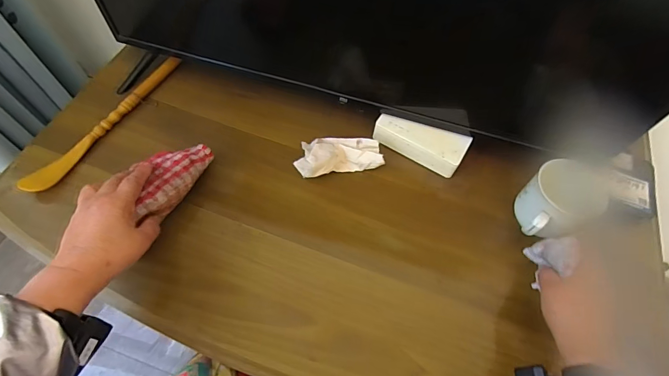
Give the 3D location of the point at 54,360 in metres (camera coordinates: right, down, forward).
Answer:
(-0.224, 0.137, 0.298)

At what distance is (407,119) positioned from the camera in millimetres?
542

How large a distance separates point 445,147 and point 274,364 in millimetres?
354

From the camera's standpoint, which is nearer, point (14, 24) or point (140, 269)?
point (140, 269)

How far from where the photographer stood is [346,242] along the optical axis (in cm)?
48.4

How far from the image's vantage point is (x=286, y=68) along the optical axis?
0.84m

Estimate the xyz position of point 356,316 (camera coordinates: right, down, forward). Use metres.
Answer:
(0.026, 0.150, 0.436)

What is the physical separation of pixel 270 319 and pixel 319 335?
60 millimetres

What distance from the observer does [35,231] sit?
490 millimetres

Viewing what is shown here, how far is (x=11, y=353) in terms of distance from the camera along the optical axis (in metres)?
0.28

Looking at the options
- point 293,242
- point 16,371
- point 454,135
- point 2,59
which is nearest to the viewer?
point 16,371

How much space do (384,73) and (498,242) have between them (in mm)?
551

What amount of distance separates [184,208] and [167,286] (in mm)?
99

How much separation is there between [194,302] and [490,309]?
0.36m

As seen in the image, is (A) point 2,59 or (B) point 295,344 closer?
(B) point 295,344

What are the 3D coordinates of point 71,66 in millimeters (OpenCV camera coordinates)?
(-635, -294, 896)

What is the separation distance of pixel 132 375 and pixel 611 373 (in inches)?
38.63

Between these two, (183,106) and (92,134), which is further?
(183,106)

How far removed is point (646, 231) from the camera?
0.49 m

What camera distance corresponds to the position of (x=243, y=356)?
0.41 m

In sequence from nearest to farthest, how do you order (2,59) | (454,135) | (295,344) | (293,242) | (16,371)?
(16,371) < (295,344) < (293,242) < (454,135) < (2,59)

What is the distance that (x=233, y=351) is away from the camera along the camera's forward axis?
41.4 centimetres

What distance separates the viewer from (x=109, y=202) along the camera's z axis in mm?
391
